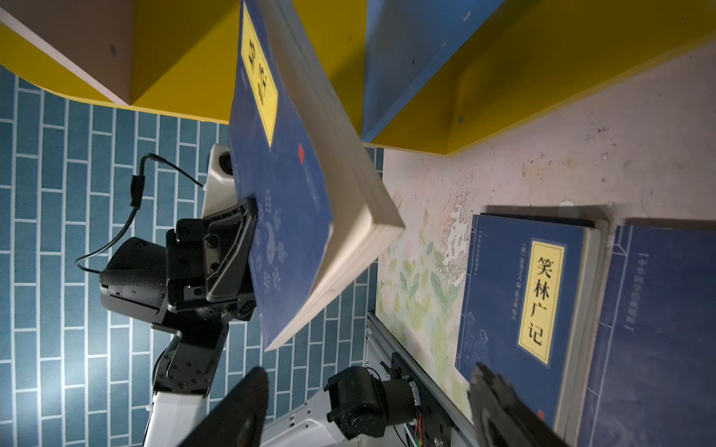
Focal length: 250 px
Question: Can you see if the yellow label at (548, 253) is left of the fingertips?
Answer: nope

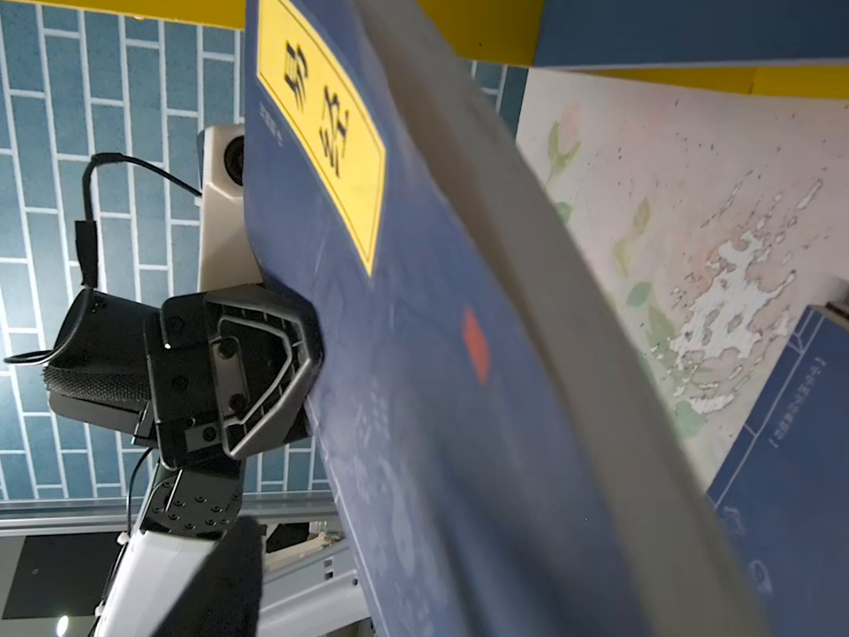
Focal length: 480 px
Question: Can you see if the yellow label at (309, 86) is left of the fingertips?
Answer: yep

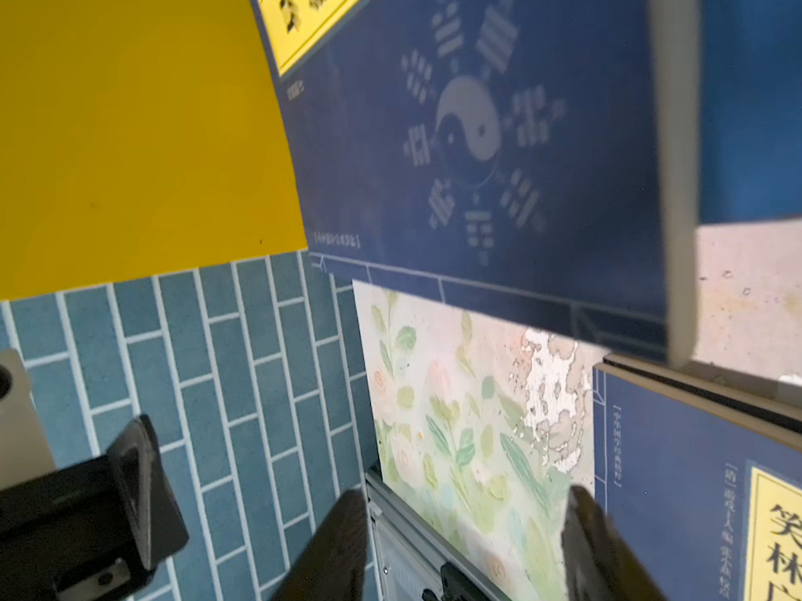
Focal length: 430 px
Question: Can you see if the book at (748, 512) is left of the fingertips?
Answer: nope

